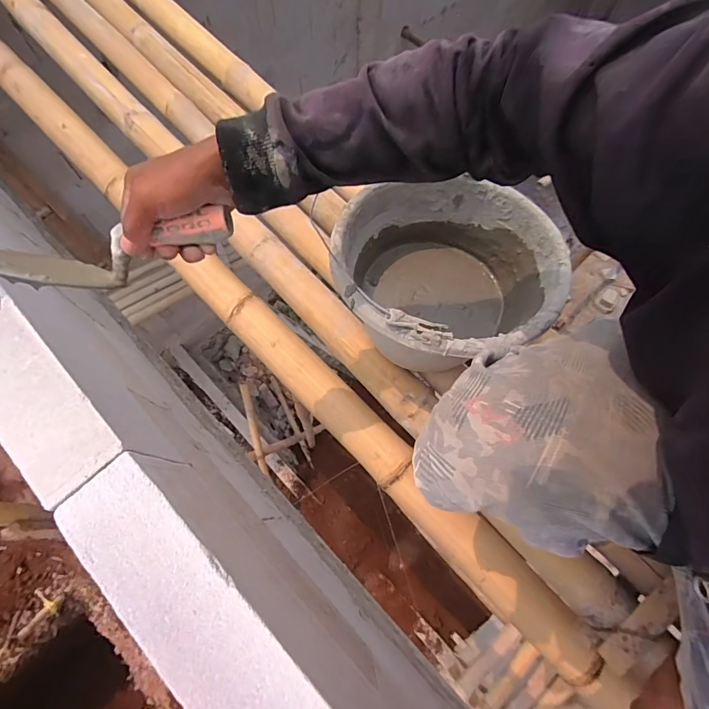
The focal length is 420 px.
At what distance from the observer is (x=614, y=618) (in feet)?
1.779

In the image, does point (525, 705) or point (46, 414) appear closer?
point (46, 414)

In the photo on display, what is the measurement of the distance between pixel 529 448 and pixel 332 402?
20.40 inches

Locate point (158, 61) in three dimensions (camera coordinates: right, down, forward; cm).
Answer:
(-40.8, -60.8, 86.3)

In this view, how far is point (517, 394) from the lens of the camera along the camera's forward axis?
0.838 ft

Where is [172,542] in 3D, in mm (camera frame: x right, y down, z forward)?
(-191, 197, 436)

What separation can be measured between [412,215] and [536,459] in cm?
44.5

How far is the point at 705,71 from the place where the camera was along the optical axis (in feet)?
0.569

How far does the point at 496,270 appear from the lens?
24.37 inches

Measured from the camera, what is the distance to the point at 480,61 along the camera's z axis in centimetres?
29.7

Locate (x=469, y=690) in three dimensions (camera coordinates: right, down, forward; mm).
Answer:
(507, 1480, 1830)

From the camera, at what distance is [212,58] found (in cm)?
90.6

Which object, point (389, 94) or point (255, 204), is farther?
point (255, 204)

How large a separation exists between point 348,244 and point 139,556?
1.388 ft

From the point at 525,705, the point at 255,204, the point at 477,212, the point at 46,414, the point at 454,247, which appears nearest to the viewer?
the point at 255,204

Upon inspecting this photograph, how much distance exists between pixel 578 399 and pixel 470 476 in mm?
80

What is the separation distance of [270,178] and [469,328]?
36.8cm

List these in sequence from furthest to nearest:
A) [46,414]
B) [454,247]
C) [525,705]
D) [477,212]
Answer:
1. [525,705]
2. [454,247]
3. [477,212]
4. [46,414]

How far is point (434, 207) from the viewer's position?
0.590 meters

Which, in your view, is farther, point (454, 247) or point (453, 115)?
point (454, 247)

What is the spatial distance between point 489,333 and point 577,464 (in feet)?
1.248

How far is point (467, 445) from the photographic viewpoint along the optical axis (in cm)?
26.0

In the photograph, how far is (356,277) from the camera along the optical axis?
0.602m
